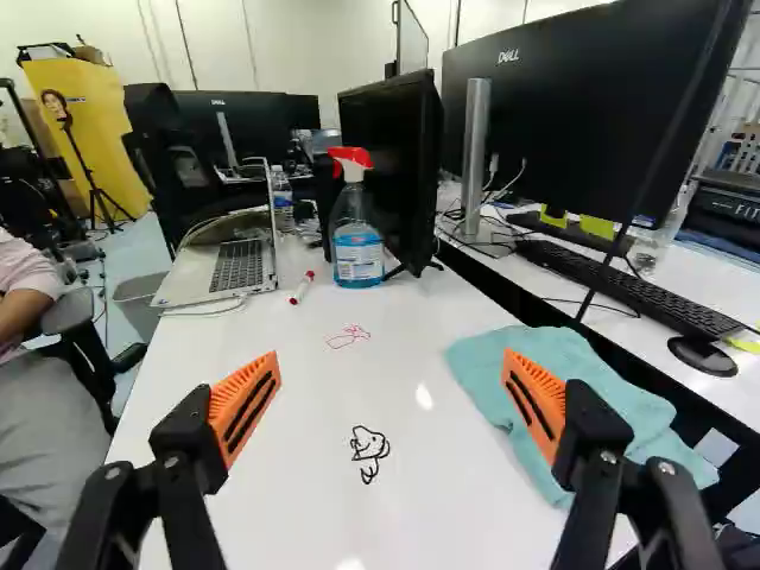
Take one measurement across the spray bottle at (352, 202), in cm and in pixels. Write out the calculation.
Actual span ≈ 26.5 cm
Edge pixels: (347, 147), (361, 288)
Span in the image = √((361 - 347)² + (288 - 147)²) = 142 px
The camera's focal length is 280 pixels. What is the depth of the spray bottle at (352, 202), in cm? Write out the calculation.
Distance from the camera = focal length × actual span / span in the image = 280 × 26.5 / 142 = 52.3 cm
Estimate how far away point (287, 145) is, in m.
1.747
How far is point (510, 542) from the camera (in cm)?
24.1
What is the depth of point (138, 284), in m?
1.337
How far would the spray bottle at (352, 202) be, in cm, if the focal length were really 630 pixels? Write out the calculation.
Distance from the camera = focal length × actual span / span in the image = 630 × 26.5 / 142 = 117.6 cm
